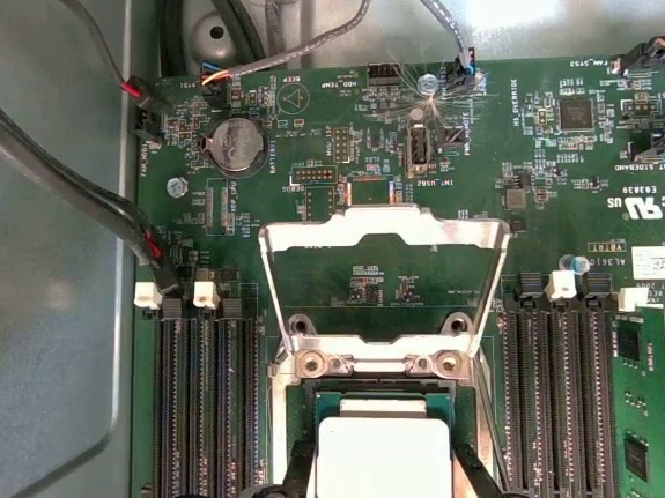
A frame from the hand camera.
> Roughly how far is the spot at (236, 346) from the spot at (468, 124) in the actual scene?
about 11.6 centimetres
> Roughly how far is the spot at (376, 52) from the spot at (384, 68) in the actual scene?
about 2.4 centimetres
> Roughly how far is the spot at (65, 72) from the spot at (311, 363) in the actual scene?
about 12.0 centimetres
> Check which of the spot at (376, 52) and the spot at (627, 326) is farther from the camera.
the spot at (376, 52)
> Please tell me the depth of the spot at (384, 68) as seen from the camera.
about 16.8 centimetres
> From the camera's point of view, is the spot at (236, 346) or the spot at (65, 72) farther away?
the spot at (236, 346)
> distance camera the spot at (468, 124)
about 16.6 centimetres
